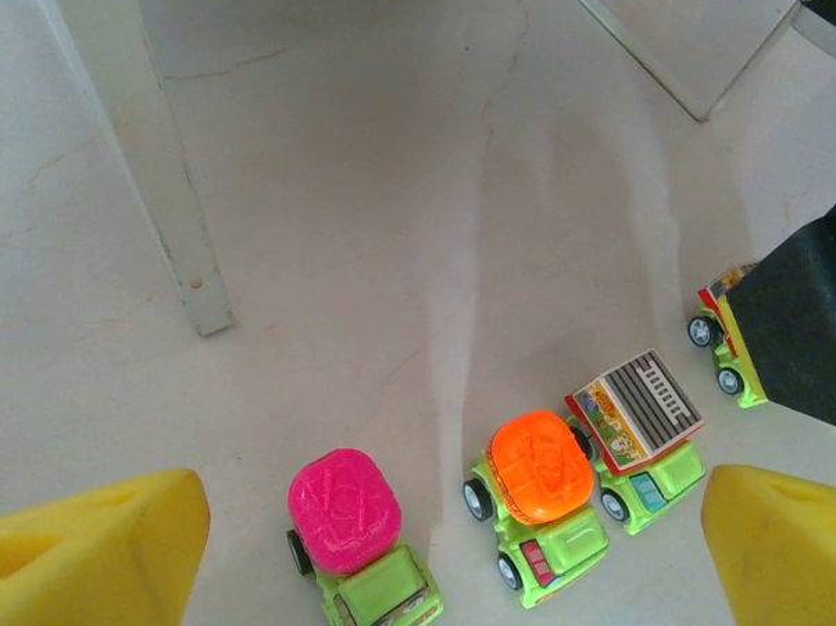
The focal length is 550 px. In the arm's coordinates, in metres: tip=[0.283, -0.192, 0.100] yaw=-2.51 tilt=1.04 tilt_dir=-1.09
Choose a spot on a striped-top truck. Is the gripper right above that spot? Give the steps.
Striped-top truck: pixel (636, 407)
Spot straight below the gripper: (402, 542)
Gap right in the image ~ 0.069 m
Gap up in the image ~ 0.039 m
Image right, in the arm's axes = (cos(yaw), sin(yaw)) = (cos(-2.51), sin(-2.51)) = (-0.807, -0.590)
Image up, in the arm's axes = (-sin(yaw), cos(yaw)) = (0.590, -0.807)
Move = gap right * image right + gap up * image up = 0.069 * (-0.807, -0.590) + 0.039 * (0.590, -0.807) = (-0.033, -0.072) m
Target = tip + move = (0.283, -0.192) + (-0.033, -0.072) = (0.250, -0.264) m
Distance to move = sqrt((-0.033)**2 + (-0.072)**2) = 0.079 m
Lined up (within 0.02 m)? 0.079 >= 0.02, so no
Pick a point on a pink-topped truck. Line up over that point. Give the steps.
Pink-topped truck: pixel (345, 512)
Spot straight below the gripper: (402, 542)
Gap right in the image ~ -0.015 m
Gap up in the image ~ 0.006 m
Image right, in the arm's axes = (cos(yaw), sin(yaw)) = (cos(-2.51), sin(-2.51)) = (-0.807, -0.590)
Image up, in the arm's axes = (-sin(yaw), cos(yaw)) = (0.590, -0.807)
Move = gap right * image right + gap up * image up = -0.015 * (-0.807, -0.590) + 0.006 * (0.590, -0.807) = (0.016, 0.004) m
Target = tip + move = (0.283, -0.192) + (0.016, 0.004) = (0.299, -0.188) m
Distance to move = sqrt(0.016**2 + 0.004**2) = 0.016 m
Lined up before the move (within 0.02 m)? 0.016 < 0.02, so yes
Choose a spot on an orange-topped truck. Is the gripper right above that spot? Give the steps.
Orange-topped truck: pixel (539, 476)
Spot straight below the gripper: (402, 542)
Gap right in the image ~ 0.037 m
Gap up in the image ~ 0.016 m
Image right, in the arm's axes = (cos(yaw), sin(yaw)) = (cos(-2.51), sin(-2.51)) = (-0.807, -0.590)
Image up, in the arm's axes = (-sin(yaw), cos(yaw)) = (0.590, -0.807)
Move = gap right * image right + gap up * image up = 0.037 * (-0.807, -0.590) + 0.016 * (0.590, -0.807) = (-0.020, -0.035) m
Target = tip + move = (0.283, -0.192) + (-0.020, -0.035) = (0.263, -0.227) m
Distance to move = sqrt((-0.020)**2 + (-0.035)**2) = 0.040 m
Lined up (within 0.02 m)? 0.040 >= 0.02, so no
